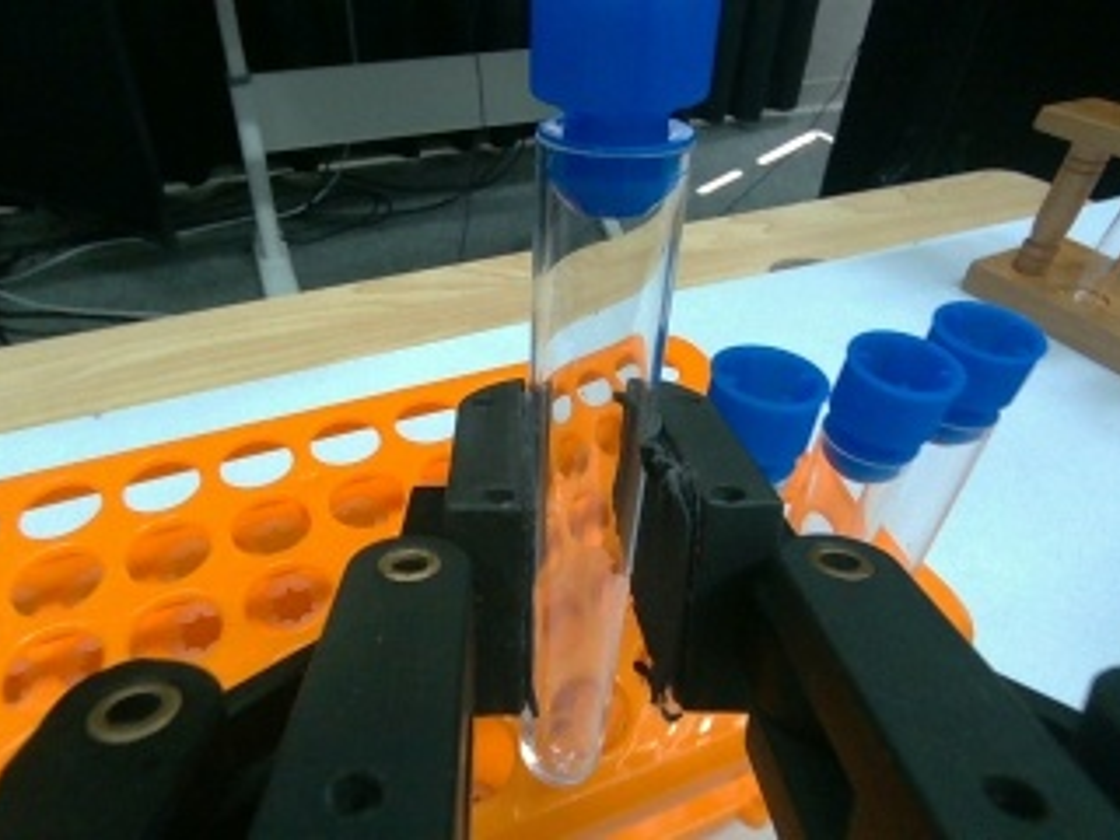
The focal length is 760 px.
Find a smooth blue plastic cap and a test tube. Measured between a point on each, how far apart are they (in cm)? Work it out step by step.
Smooth blue plastic cap: at (985, 334), depth: about 11.8 cm
Test tube: at (614, 148), depth: about 5.8 cm
Offset in the image plane: about 6.7 cm
Depth offset = 11.8 - 5.8 = 6.0 cm
Total distance = sqrt(offset in the image plane^2 + depth offset^2) = sqrt(6.7^2 + 6.0^2) = 9.0 cm
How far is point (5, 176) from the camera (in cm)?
162.0
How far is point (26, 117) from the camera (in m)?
1.470
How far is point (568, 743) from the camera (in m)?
0.103
